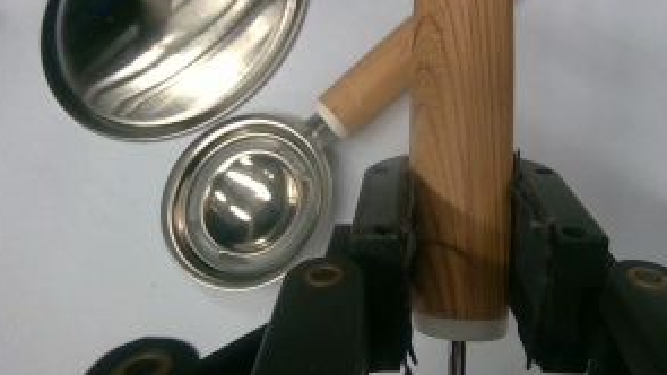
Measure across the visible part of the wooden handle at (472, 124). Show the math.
Physical size ≈ 2.0 cm
Opposite edges: (412, 124), (512, 124)
Size in the image = 512 - 412 = 100 px
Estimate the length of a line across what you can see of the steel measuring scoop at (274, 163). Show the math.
Physical size ≈ 11.7 cm
Opposite edges: (186, 268), (373, 47)
Size in the image = √((373 - 186)² + (268 - 47)²) = 289 px
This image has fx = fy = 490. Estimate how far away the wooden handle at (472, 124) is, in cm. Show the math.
Distance from the camera = focal length × physical size / size in the image = 490 × 2.0 / 100 = 9.8 cm
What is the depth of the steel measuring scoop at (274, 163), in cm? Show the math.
Distance from the camera = focal length × physical size / size in the image = 490 × 11.7 / 289 = 19.8 cm
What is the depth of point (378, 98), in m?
0.20
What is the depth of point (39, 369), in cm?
21.3
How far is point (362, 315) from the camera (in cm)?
6.4
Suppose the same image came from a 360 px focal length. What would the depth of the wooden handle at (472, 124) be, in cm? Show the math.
Distance from the camera = focal length × physical size / size in the image = 360 × 2.0 / 100 = 7.2 cm
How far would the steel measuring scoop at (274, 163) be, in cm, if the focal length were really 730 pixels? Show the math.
Distance from the camera = focal length × physical size / size in the image = 730 × 11.7 / 289 = 29.6 cm
